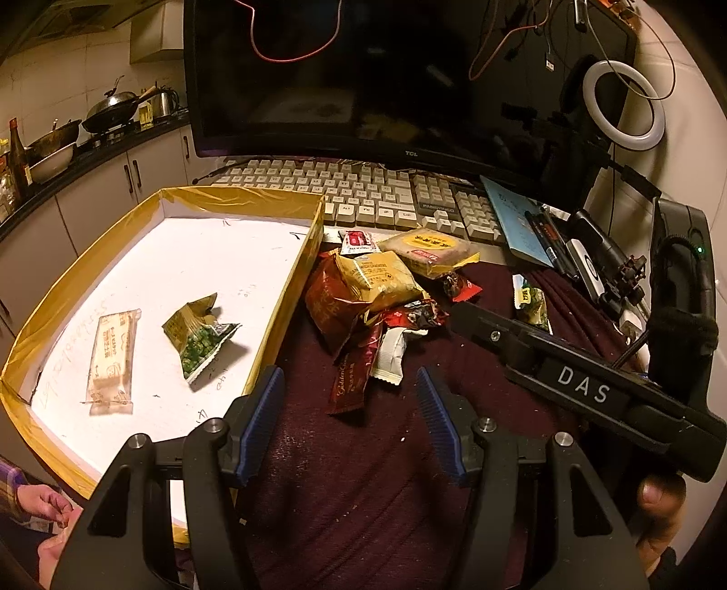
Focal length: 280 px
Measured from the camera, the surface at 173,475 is 2.4 inches away.
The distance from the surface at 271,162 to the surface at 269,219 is 5.4 inches.
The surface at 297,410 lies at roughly 6.5 inches from the camera.
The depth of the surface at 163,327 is 7.2 inches.
